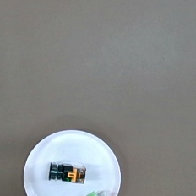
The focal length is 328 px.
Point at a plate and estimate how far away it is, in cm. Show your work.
Location: (45, 193)
Endpoints: (23, 177), (121, 177)
Apparent size = 121 - 23 = 98 px
True size ≈ 18.5 cm
Distance from the camera = focal length * true size / apparent size = 328 * 18.5 / 98 = 61.9 cm
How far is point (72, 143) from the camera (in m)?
0.63
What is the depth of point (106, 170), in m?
0.63
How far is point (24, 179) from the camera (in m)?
0.62
